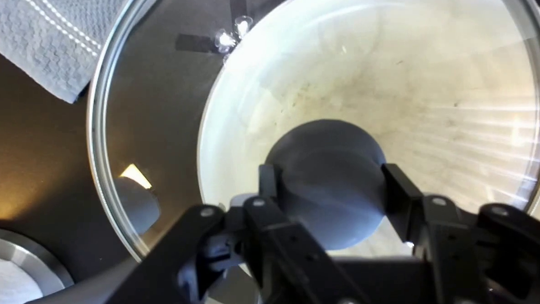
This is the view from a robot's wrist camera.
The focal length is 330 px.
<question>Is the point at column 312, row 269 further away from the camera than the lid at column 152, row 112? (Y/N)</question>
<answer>N</answer>
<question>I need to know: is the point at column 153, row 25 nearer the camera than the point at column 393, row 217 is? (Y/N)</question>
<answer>N</answer>
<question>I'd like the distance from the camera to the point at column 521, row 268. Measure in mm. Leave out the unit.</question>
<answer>113</answer>
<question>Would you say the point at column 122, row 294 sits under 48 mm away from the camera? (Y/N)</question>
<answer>N</answer>
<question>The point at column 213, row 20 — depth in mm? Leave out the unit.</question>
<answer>274</answer>
